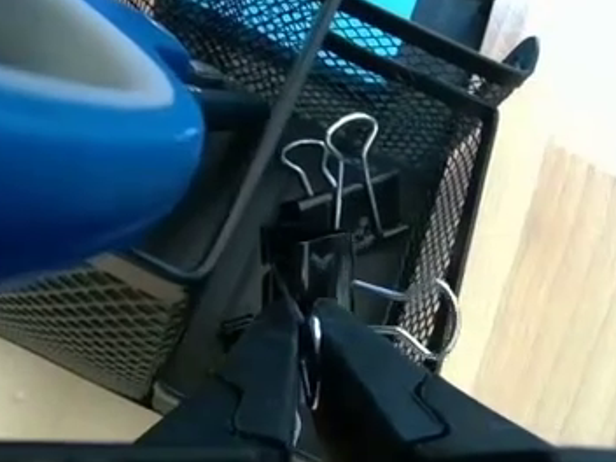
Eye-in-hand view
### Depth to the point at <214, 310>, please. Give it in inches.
It's roughly 6.2 inches from the lens.

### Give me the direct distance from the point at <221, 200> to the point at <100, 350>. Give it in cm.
roughly 6.5 centimeters

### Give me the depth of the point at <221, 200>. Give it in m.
It's about 0.173 meters away.

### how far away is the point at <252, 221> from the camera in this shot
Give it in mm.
About 171 millimeters.

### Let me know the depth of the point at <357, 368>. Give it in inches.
The camera is 2.9 inches from the point at <357, 368>.

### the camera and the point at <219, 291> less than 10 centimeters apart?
no

